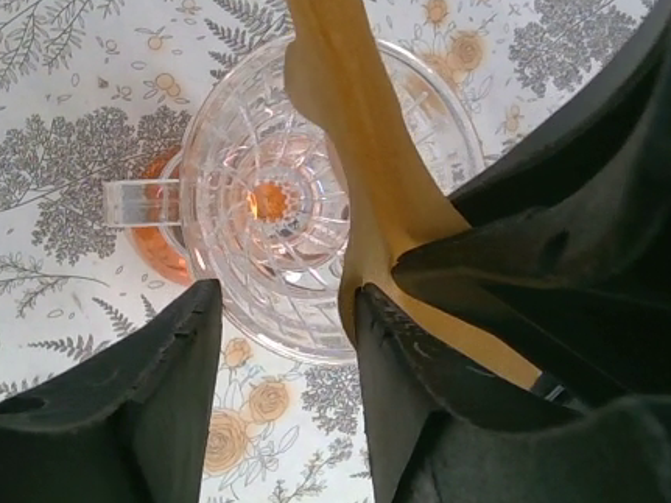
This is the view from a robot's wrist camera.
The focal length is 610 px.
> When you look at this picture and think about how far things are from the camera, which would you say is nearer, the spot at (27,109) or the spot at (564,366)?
The spot at (564,366)
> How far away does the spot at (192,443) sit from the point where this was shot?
Roughly 10.5 cm
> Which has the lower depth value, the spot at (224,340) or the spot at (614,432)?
The spot at (614,432)
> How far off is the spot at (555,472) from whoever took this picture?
Roughly 4.5 cm
